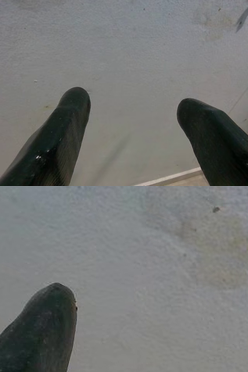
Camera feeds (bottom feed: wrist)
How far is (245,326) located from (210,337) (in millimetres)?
29

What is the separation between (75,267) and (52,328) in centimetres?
18.0

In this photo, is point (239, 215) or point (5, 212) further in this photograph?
point (5, 212)

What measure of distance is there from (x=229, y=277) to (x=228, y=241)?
26mm

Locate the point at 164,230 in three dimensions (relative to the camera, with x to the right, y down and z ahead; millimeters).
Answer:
(28, -32, 215)

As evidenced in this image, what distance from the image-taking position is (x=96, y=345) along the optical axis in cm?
28.7

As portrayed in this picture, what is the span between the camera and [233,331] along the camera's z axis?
0.232m

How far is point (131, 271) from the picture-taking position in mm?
238

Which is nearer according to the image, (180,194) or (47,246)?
(180,194)

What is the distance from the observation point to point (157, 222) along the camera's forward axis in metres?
0.213

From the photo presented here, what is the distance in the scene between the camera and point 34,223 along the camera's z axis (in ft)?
0.811

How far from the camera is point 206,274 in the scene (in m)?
0.219

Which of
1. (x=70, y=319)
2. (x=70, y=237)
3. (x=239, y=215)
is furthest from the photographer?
(x=70, y=237)

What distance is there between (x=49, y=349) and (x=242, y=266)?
0.168 meters

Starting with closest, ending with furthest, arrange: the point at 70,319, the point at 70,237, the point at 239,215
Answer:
the point at 70,319
the point at 239,215
the point at 70,237

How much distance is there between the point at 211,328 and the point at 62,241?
0.132 metres

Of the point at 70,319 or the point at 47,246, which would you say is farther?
the point at 47,246

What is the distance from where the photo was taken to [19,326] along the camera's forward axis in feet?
0.252

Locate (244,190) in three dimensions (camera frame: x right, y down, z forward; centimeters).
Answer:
(7.1, -5.3, 18.6)

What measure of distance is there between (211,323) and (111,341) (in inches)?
3.61

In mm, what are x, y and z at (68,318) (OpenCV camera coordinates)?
(-15, 11, 88)

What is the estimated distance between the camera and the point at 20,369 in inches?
2.46

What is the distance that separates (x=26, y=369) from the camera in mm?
64
